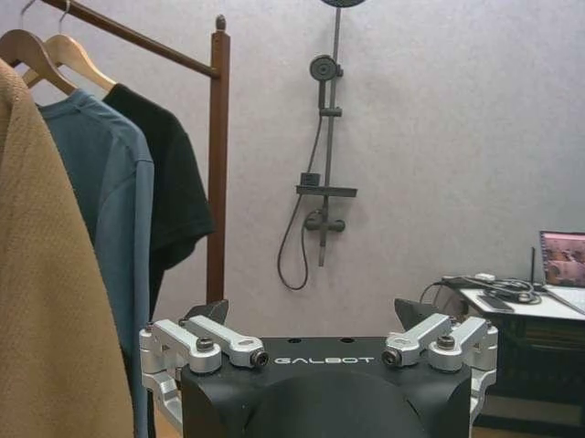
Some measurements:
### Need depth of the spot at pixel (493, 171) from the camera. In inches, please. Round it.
65 in

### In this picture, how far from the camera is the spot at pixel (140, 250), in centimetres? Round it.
50 cm

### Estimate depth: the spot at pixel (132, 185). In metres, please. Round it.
0.50 m

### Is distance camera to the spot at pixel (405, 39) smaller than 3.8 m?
yes

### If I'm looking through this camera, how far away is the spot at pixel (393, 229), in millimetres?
1729 mm

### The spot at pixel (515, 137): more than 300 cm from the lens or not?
no

